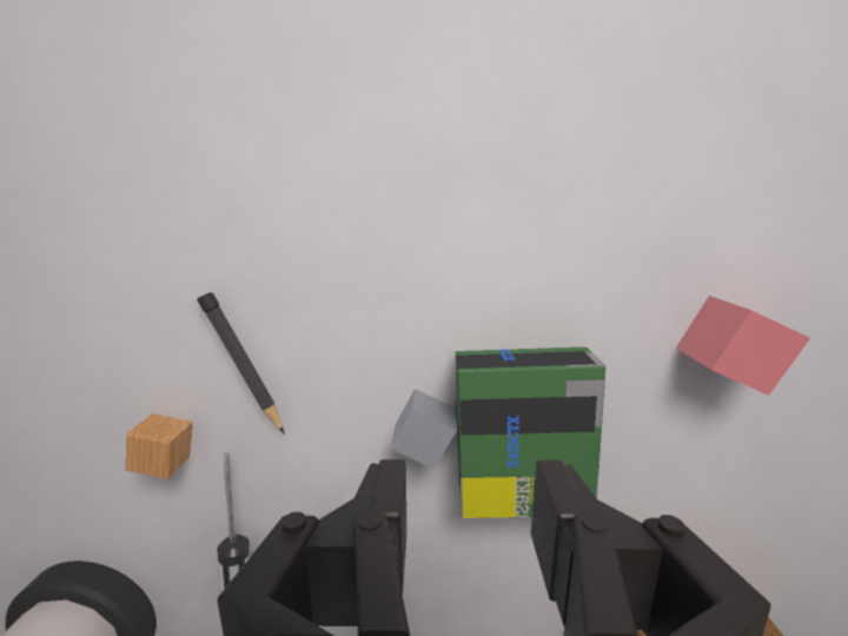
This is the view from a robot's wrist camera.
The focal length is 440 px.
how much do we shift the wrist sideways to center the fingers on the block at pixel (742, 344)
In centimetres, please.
right 14
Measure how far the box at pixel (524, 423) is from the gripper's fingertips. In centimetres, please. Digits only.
12
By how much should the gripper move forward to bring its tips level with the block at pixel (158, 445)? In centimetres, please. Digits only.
11
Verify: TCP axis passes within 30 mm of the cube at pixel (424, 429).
no
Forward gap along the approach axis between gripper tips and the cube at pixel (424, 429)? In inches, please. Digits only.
4
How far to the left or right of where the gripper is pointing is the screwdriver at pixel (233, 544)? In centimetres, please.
left 13
